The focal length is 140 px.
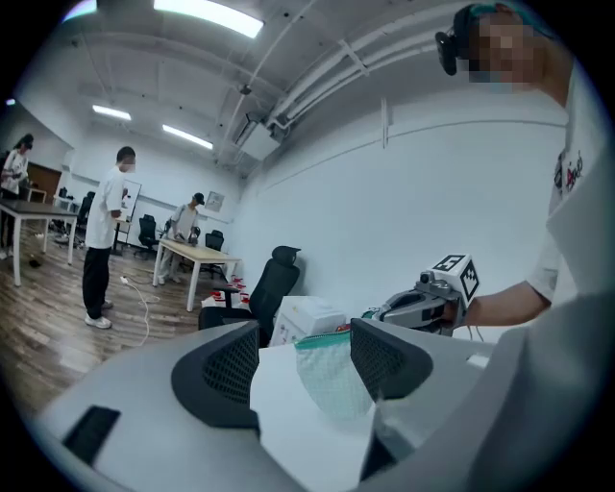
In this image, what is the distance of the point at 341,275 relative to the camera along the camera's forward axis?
982mm

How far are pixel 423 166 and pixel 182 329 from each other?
100.05 inches

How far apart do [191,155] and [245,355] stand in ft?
17.366

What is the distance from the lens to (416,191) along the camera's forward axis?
0.713m

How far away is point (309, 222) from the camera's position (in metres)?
1.379

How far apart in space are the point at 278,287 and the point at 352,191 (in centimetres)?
95.9

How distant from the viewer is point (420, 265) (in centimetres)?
63.6

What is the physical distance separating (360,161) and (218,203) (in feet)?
14.064

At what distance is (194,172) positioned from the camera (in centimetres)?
330.9

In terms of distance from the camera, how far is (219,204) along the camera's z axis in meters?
3.943

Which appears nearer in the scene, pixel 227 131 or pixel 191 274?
pixel 227 131

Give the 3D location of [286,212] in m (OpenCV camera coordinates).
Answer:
(-0.256, -0.435, 1.760)

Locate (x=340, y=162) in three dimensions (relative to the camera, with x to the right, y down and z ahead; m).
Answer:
(0.313, -0.809, 1.250)

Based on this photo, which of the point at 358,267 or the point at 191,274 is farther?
the point at 191,274

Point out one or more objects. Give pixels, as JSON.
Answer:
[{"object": "pouch", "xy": [332, 380]}]

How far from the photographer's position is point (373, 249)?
33.75 inches

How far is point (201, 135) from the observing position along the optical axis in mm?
2594
